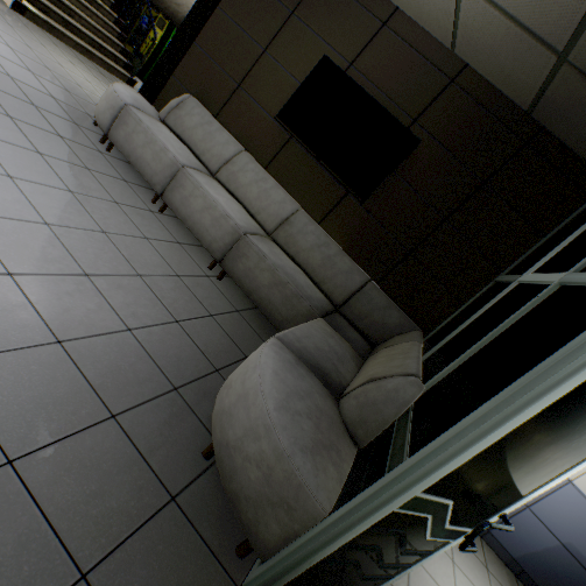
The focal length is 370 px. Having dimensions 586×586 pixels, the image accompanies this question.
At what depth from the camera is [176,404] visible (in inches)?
87.0

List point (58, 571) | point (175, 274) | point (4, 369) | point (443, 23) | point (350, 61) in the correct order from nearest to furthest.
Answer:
1. point (58, 571)
2. point (4, 369)
3. point (175, 274)
4. point (443, 23)
5. point (350, 61)

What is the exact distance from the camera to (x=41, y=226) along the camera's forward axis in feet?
8.36

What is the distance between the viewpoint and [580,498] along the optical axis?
3.74m

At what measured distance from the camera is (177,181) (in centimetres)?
412

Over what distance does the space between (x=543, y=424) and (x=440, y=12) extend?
384 centimetres

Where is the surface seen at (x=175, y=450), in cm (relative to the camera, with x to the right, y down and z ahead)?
(-63, 85, 195)

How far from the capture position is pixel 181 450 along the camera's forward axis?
1980 mm

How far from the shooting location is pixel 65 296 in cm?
222

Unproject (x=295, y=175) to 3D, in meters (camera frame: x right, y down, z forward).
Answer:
(0.02, -1.42, 4.62)

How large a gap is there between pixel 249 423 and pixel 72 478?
77cm

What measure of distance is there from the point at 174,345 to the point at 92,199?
1702 millimetres

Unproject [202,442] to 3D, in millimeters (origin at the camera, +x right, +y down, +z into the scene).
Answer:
(-535, 875, 2133)

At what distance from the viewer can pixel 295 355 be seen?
2426mm

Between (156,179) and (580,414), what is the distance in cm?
421

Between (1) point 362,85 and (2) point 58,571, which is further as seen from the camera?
(1) point 362,85

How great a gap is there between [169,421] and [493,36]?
3937 mm

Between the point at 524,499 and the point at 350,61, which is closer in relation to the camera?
the point at 524,499

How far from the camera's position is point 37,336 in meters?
1.87

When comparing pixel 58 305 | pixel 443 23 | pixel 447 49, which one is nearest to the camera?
pixel 58 305

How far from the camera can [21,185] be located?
8.97 ft

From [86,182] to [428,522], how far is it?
3.78m

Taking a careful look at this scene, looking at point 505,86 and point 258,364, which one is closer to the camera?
point 258,364
